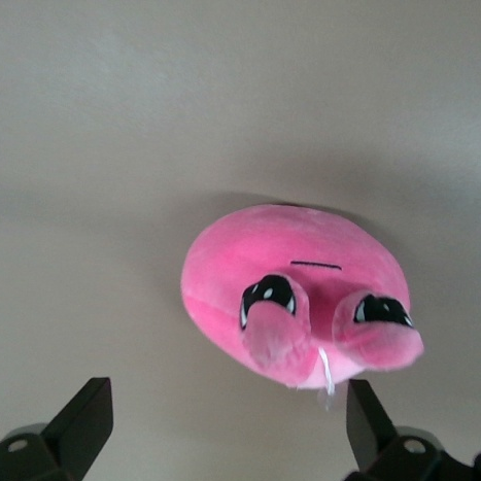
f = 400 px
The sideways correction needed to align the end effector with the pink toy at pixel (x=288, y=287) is 3.0 cm right.
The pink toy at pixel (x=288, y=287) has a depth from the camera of 23.6 cm.
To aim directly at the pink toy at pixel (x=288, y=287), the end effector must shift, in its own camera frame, up.
